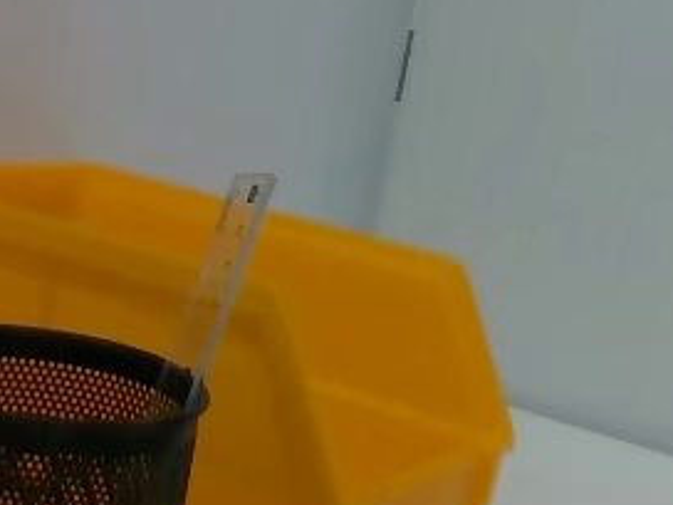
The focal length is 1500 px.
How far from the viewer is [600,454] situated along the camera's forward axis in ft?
2.657

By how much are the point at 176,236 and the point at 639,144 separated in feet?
1.106

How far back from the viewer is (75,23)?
2.040 feet

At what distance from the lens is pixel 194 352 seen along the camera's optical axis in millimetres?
384

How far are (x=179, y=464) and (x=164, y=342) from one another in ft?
0.362

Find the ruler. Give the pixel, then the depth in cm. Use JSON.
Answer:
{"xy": [223, 251], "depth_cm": 38.3}

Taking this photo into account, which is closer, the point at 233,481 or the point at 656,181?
the point at 233,481

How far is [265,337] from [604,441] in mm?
431

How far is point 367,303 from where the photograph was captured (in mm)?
573

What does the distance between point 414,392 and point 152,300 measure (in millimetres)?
137

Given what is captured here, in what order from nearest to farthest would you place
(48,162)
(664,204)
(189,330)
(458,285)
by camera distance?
1. (189,330)
2. (458,285)
3. (48,162)
4. (664,204)

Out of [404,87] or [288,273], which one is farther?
[404,87]

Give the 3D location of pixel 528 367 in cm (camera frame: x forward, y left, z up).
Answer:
(88.8, -11.3, -6.8)

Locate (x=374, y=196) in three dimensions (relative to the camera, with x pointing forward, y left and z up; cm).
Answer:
(92.1, -2.4, 3.4)

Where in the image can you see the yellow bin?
[330,422]

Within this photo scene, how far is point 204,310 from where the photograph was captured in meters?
0.389

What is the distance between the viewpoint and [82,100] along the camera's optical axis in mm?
638

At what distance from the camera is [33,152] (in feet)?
2.025

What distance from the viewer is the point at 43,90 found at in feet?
2.014
